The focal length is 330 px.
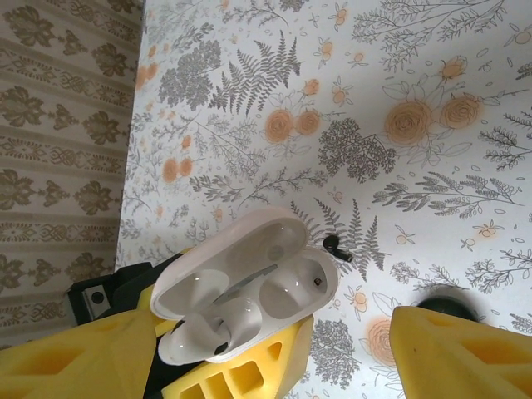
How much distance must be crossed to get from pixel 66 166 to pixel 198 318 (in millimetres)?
613

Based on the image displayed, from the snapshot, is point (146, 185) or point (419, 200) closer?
point (419, 200)

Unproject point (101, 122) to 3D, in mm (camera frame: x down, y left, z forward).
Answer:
(-156, 337, 648)

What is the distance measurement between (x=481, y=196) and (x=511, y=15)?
0.463 feet

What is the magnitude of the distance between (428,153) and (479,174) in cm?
4.2

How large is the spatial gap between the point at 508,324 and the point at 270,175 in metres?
0.257

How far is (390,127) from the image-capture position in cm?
29.8

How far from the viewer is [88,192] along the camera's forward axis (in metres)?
0.634

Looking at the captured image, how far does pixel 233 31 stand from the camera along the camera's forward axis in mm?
450

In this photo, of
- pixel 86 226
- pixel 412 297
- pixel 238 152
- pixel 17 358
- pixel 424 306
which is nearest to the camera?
pixel 17 358

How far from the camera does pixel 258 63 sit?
0.413m

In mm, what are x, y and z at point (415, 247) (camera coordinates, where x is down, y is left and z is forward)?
(42, -125, 275)

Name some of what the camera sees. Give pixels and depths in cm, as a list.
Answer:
- charging case (249, 278): 11.3 cm

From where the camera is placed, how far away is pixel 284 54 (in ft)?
1.276

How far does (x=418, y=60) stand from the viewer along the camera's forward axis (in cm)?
28.8

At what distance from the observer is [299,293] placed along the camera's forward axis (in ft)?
0.373

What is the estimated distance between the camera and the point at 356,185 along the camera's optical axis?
1.032 ft

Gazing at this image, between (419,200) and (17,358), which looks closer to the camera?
(17,358)
